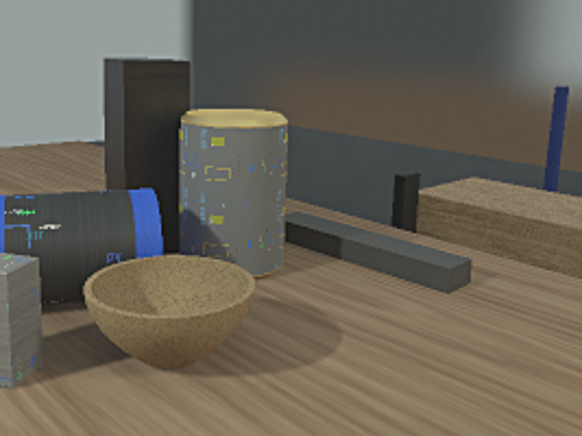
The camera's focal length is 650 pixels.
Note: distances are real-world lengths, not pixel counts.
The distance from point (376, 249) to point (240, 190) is 0.113 m.
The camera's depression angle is 15°.
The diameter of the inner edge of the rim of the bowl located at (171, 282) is 0.078 m.
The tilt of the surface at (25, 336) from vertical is 0°.
